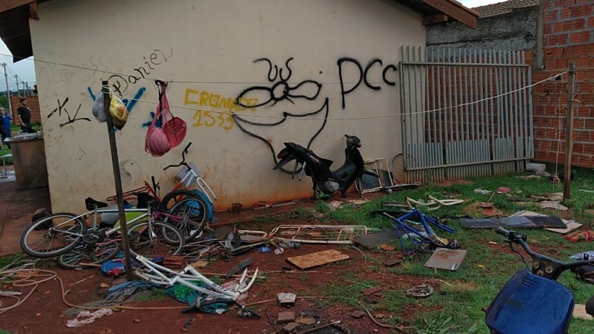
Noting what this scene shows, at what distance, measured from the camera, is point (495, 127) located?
376 inches

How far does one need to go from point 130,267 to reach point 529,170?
7.89 meters

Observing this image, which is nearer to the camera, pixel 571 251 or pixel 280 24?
pixel 571 251

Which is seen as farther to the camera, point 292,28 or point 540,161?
point 540,161

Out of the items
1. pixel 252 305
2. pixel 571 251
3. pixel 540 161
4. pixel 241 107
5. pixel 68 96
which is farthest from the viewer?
pixel 540 161

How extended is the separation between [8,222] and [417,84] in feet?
24.2

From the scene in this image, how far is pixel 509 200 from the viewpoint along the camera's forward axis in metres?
7.51

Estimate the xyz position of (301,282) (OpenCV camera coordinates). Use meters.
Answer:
(0.04, 1.17, 4.77)

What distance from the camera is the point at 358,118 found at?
875cm

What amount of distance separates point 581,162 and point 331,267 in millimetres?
6326

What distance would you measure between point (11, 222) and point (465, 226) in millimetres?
6782

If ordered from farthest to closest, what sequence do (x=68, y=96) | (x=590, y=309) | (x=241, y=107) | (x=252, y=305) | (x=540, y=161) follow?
(x=540, y=161), (x=241, y=107), (x=68, y=96), (x=252, y=305), (x=590, y=309)

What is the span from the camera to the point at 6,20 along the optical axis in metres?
6.57

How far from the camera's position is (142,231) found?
18.8 feet

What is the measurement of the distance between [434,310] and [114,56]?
5.43 meters

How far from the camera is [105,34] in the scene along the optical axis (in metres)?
6.64

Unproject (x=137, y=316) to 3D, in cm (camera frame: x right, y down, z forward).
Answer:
(-140, 131, 413)

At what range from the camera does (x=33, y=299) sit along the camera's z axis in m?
4.61

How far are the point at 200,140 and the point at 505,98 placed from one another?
5.96 meters

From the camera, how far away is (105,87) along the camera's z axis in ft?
14.8

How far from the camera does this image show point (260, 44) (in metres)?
7.75

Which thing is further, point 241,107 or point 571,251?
point 241,107

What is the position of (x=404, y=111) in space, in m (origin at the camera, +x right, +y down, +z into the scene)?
(2.01, -1.05, 8.88)
